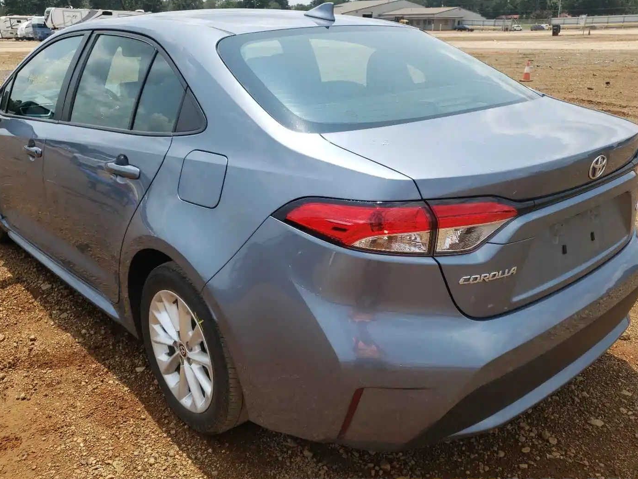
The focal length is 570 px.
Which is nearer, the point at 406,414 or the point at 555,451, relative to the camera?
the point at 406,414

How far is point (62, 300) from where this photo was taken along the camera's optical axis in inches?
146

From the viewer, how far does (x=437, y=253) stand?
1700 millimetres

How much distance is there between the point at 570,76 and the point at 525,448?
14.5 metres

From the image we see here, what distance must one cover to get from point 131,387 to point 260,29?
1.83m

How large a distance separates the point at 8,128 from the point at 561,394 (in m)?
3.53

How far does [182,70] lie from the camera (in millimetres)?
2360

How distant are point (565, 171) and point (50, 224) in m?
2.71

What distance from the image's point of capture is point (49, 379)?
9.44 ft

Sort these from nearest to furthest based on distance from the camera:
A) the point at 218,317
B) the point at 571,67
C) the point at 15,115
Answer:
the point at 218,317 < the point at 15,115 < the point at 571,67

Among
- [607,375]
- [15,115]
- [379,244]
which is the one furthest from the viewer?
[15,115]

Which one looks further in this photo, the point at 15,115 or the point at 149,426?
the point at 15,115

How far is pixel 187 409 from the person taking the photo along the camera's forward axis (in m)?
2.42

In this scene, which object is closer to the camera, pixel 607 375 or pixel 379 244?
pixel 379 244

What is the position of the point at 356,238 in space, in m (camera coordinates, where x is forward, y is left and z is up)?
(1.69, -0.11, 0.00)

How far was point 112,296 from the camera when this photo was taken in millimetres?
2791

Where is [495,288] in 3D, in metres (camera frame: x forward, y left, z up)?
(1.77, -0.54, -0.15)

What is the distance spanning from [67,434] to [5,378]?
653mm

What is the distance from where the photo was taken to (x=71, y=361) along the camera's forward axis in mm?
3033

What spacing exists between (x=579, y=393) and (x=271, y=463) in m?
1.49

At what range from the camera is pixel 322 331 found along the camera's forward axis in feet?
5.73

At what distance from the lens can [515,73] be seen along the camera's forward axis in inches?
643

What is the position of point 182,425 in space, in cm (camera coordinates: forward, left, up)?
(253, 61, -83)
